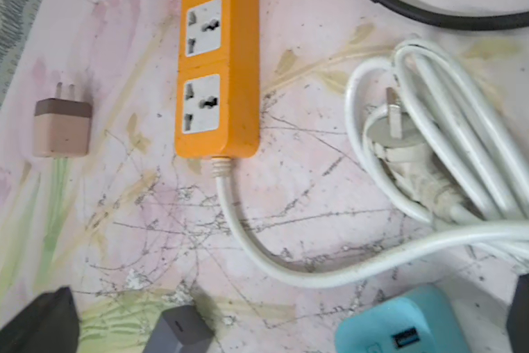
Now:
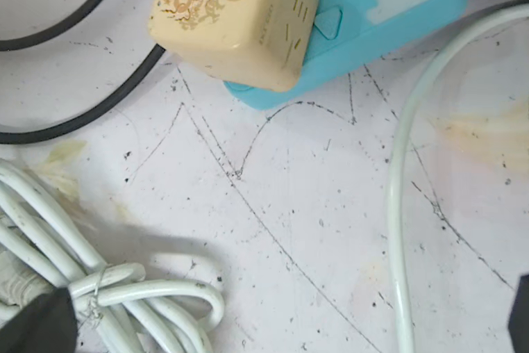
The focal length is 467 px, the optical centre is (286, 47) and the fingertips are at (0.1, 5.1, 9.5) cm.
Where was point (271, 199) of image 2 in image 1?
out of view
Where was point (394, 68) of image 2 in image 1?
out of view
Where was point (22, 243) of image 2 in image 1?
[447, 145]
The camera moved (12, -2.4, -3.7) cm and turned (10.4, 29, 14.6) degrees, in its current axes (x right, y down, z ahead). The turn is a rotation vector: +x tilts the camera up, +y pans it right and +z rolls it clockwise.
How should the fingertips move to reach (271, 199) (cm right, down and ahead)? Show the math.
Match in image 1: out of view, so can't triangulate
Depth by eye ~ 26.1 cm
Right of the camera ~ -0.8 cm
Down from the camera ~ 7.9 cm
From the fingertips = (right, down, depth) - fingertips = (-0.8, 7.9, 26.1) - (0.1, 5.1, 9.5) = (-0.9, 2.8, 16.6) cm
Between the fingers? no
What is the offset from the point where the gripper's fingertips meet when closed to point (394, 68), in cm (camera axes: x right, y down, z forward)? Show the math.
Match in image 1: out of view, so can't triangulate
Depth by eye ~ 26.9 cm
Right of the camera = (x - centre x) * depth / focal length = (394 - 286) * 26.9 / 467 = 6.2 cm
Down from the camera = (y - centre y) * depth / focal length = (68 - 47) * 26.9 / 467 = 1.2 cm
From the fingertips = (right, down, depth) - fingertips = (6.2, 1.2, 26.9) - (0.1, 5.1, 9.5) = (6.1, -3.9, 17.4) cm
Between the fingers? no
